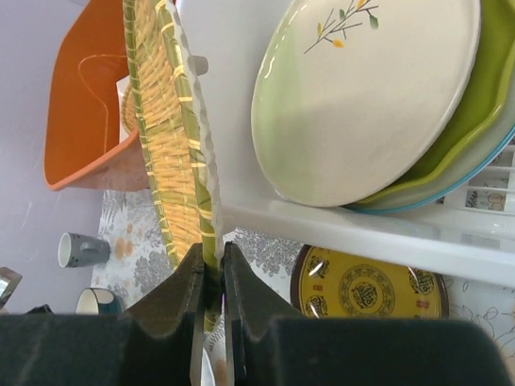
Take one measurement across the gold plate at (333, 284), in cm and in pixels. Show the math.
True size ~ 14.6 cm
Edge pixels: (291, 277), (447, 311)
Apparent size = sqrt((447 - 291)**2 + (311 - 277)**2) = 160 px
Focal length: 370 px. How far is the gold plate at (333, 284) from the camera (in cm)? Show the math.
Distance = focal length * true size / apparent size = 370 * 14.6 / 160 = 33.8 cm
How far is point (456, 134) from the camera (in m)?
0.226
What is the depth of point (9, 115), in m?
0.739
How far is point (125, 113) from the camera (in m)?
0.606
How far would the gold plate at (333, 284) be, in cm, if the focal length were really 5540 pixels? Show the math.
Distance = focal length * true size / apparent size = 5540 * 14.6 / 160 = 505.5 cm
